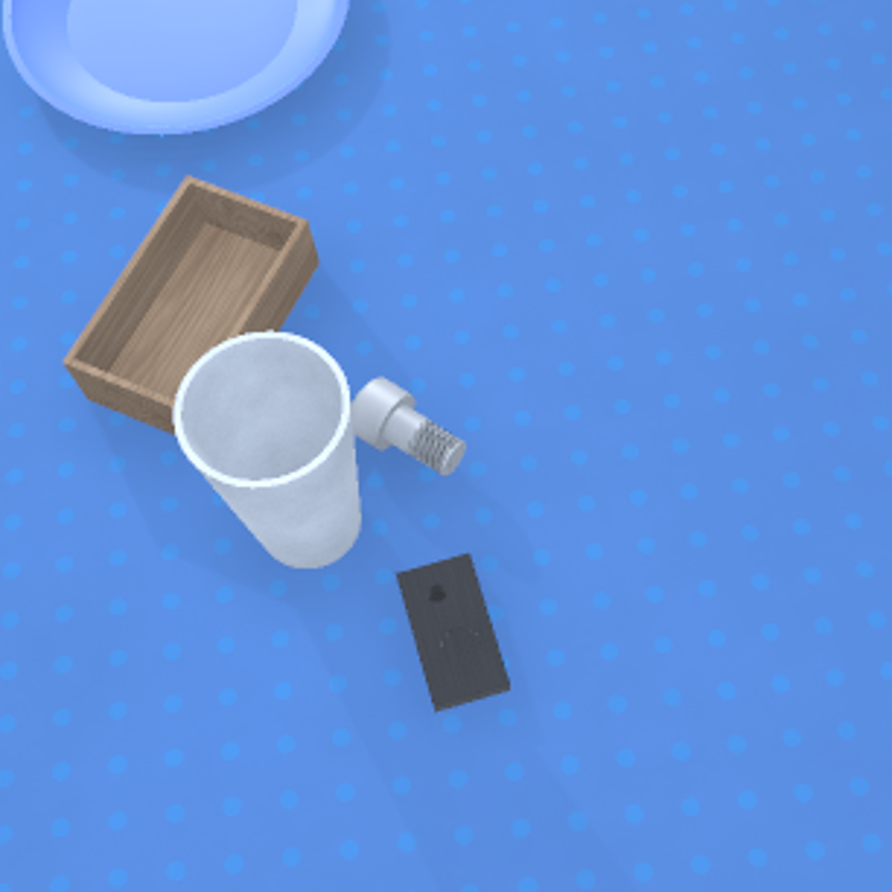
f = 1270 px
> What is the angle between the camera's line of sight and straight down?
27°
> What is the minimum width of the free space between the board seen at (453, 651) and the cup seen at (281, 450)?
1.1 in
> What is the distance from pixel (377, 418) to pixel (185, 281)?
5.7 in
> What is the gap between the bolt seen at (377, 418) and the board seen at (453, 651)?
1.6 in
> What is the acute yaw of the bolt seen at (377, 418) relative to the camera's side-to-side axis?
36°
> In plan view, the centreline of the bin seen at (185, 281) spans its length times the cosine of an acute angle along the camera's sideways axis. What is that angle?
64°
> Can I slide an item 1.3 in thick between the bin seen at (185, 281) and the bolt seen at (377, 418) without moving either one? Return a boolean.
True
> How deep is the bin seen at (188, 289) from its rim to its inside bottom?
1.3 in
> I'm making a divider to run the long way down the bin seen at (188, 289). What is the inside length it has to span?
4.4 in
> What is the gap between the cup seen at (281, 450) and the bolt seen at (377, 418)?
0.7 in
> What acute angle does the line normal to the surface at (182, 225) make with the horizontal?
2°
